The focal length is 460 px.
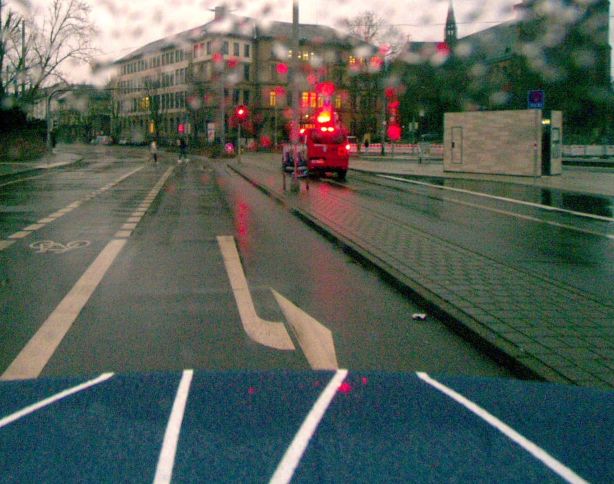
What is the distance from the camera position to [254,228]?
871 centimetres

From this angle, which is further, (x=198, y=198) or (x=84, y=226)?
(x=198, y=198)

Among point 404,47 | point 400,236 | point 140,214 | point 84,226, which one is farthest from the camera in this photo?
point 404,47

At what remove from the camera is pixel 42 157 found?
109 feet

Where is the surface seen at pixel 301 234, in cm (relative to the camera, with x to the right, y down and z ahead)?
(-16, -14, 819)

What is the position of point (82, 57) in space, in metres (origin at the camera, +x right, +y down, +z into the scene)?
(-17.81, -14.38, 31.78)

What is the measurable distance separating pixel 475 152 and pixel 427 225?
1440cm

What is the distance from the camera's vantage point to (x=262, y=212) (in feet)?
33.9

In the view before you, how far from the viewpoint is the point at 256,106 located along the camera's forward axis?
7302 centimetres

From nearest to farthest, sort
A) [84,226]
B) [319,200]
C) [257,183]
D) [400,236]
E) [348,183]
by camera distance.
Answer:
1. [400,236]
2. [84,226]
3. [319,200]
4. [257,183]
5. [348,183]

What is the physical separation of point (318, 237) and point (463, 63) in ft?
234

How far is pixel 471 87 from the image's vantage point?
70.2 metres

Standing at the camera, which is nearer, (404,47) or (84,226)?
(84,226)

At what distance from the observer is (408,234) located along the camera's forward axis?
7.97 metres

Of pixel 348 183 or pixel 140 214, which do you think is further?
pixel 348 183

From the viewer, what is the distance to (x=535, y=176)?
69.5 ft

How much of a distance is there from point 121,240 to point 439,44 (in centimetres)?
7435

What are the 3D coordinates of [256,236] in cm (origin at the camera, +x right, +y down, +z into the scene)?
(-90, -7, 788)

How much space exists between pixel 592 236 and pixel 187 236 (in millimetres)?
7060

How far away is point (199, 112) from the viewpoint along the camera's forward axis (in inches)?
2606

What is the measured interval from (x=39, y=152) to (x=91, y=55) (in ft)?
32.0

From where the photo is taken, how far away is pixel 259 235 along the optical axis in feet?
26.3

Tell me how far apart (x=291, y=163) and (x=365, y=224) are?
421 cm
